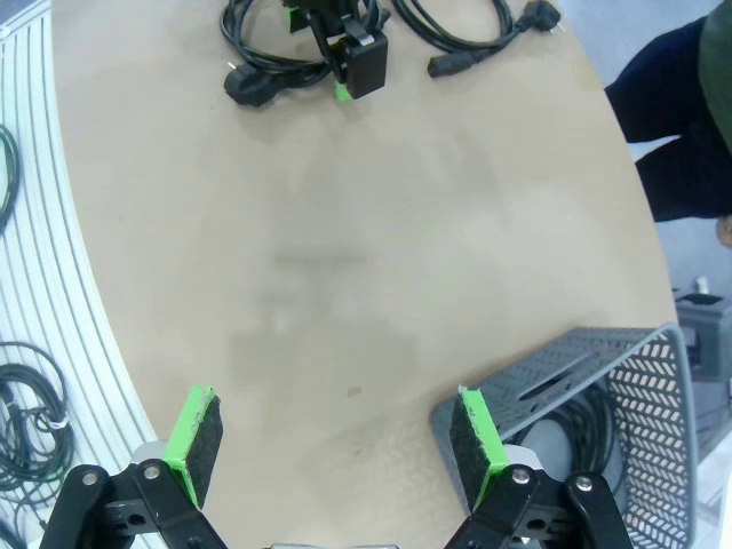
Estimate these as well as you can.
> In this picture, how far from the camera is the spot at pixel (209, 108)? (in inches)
13.6 in.
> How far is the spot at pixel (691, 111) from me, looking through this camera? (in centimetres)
51.4 cm.
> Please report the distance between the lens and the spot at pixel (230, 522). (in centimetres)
34.4 cm.
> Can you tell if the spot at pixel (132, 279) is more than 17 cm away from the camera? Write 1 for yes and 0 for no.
1
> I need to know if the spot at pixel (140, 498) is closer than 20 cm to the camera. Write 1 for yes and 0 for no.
1
